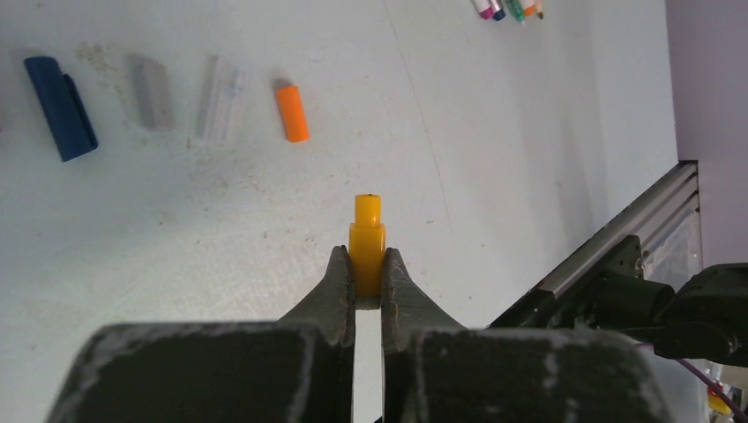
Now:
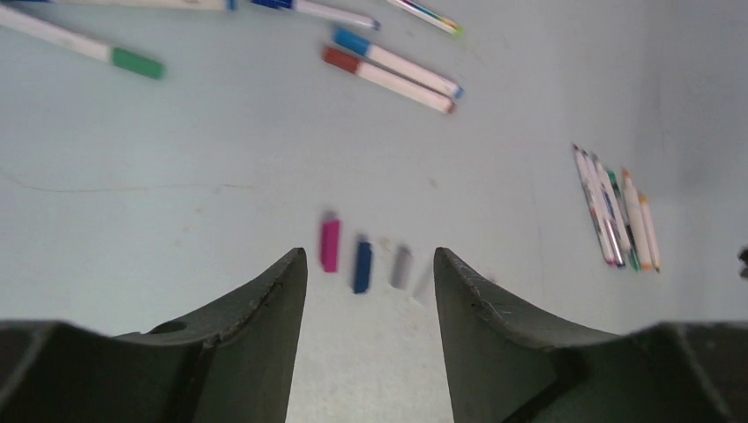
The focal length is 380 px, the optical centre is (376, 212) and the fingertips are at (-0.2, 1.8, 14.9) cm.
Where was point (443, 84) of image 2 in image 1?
out of view
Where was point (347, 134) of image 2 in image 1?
out of view
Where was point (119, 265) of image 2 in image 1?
out of view
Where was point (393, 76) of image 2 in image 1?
out of view
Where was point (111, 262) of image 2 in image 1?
out of view
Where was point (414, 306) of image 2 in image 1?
[207, 151]
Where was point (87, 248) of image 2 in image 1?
out of view
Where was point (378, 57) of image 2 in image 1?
out of view
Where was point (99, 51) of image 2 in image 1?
out of view
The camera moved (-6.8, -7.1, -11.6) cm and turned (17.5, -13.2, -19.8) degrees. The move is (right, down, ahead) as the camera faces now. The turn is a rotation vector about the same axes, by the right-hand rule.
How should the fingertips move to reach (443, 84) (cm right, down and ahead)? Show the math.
Same point in image 1: out of view, so can't triangulate
Depth ≈ 33.7 cm
Right of the camera = (x − centre x) × depth ÷ focal length = (443 − 376) × 33.7 ÷ 380 = 5.9 cm
Down from the camera = (y − centre y) × depth ÷ focal length = (84 − 212) × 33.7 ÷ 380 = -11.4 cm
Offset = (right, down, depth) − fingertips = (5.9, -11.4, 33.7) − (-0.2, 1.8, 14.9) = (6.1, -13.2, 18.8) cm
Is that point where the fingertips would close? no
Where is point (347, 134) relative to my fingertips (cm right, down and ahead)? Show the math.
Same point in image 1: out of view, so can't triangulate
Depth ≈ 31.4 cm
Right of the camera = (x − centre x) × depth ÷ focal length = (347 − 376) × 31.4 ÷ 380 = -2.4 cm
Down from the camera = (y − centre y) × depth ÷ focal length = (134 − 212) × 31.4 ÷ 380 = -6.4 cm
Offset = (right, down, depth) − fingertips = (-2.4, -6.4, 31.4) − (-0.2, 1.8, 14.9) = (-2.2, -8.2, 16.5) cm
Is that point where the fingertips would close? no
